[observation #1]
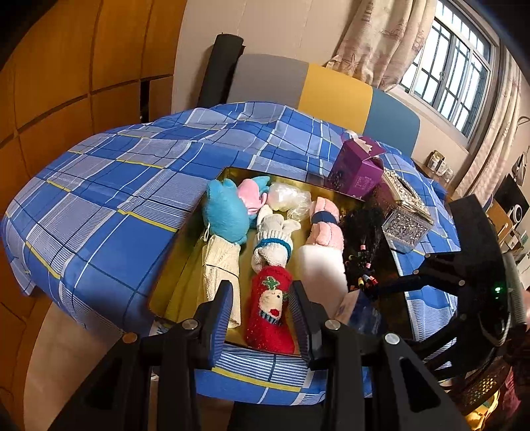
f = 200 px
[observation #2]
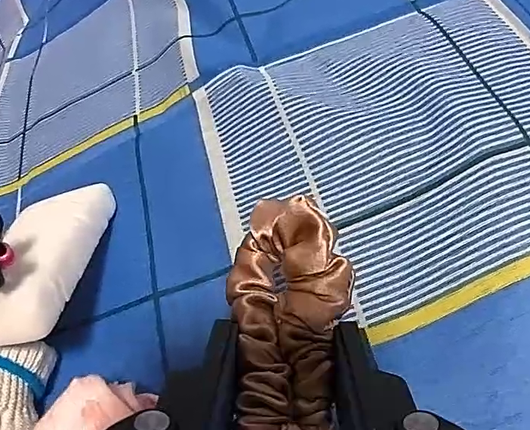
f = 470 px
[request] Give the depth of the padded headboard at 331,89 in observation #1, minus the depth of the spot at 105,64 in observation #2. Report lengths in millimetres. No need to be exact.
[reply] 527 millimetres.
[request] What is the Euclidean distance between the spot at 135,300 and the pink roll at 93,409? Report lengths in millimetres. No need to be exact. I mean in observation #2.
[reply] 65 millimetres.
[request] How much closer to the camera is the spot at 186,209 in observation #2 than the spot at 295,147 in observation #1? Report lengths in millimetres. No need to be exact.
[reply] 417 millimetres.
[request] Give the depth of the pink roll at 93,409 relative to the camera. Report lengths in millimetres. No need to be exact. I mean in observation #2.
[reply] 145 millimetres.
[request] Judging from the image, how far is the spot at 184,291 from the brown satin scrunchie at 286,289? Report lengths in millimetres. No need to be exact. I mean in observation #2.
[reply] 94 millimetres.
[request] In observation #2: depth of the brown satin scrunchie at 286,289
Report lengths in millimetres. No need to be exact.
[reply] 113 millimetres.
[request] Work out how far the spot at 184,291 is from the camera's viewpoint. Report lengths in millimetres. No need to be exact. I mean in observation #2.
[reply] 197 millimetres.
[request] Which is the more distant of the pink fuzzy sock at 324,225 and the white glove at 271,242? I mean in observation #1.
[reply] The pink fuzzy sock.
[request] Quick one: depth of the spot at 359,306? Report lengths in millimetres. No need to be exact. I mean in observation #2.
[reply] 168 millimetres.
